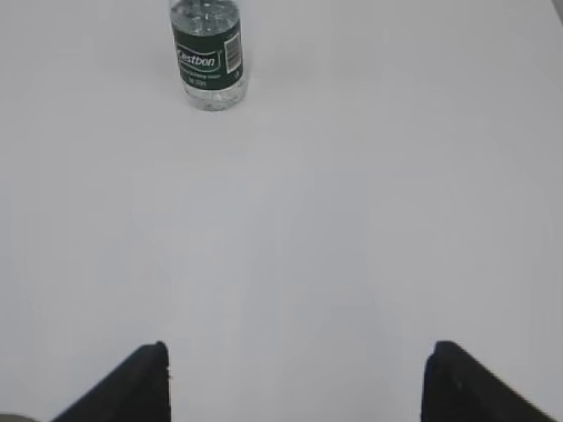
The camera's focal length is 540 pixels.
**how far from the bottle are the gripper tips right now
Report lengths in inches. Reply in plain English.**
Looks like 14.9 inches.

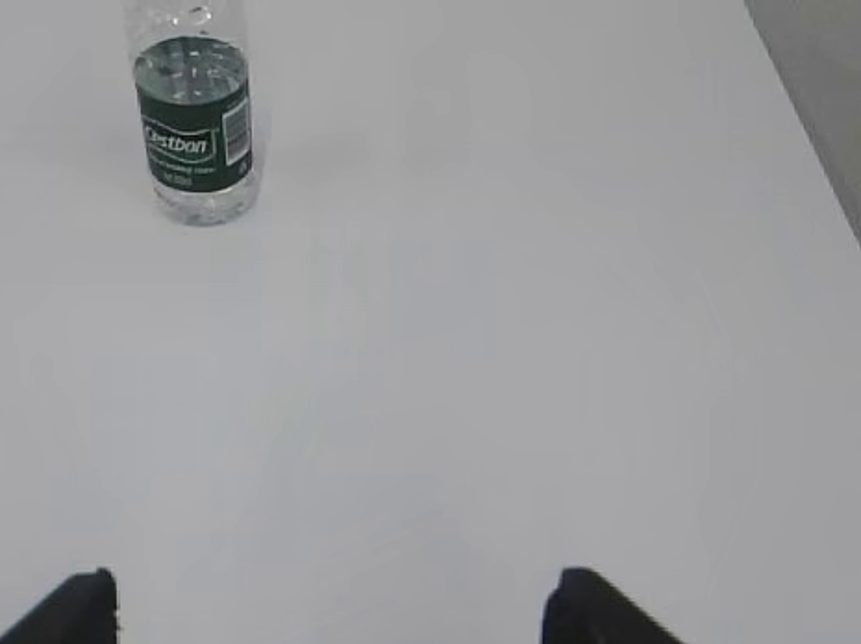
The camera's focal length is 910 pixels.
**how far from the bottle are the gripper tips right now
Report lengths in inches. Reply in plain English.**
Looks like 14.5 inches.

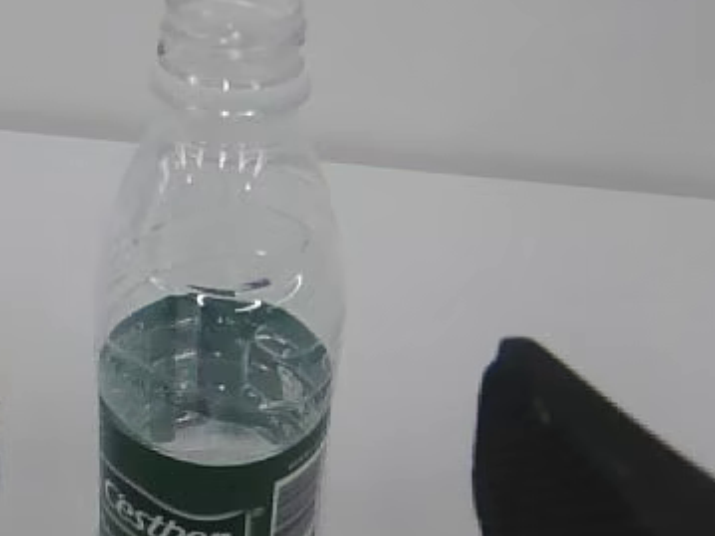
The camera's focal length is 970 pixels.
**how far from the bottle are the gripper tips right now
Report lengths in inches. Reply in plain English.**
Looks like 3.3 inches.

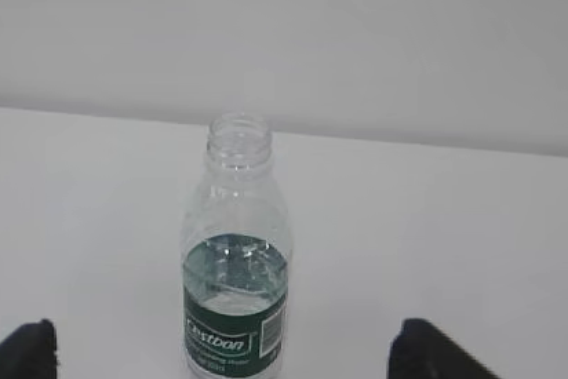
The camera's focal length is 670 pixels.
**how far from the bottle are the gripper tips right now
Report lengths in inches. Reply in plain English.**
Looks like 8.0 inches.

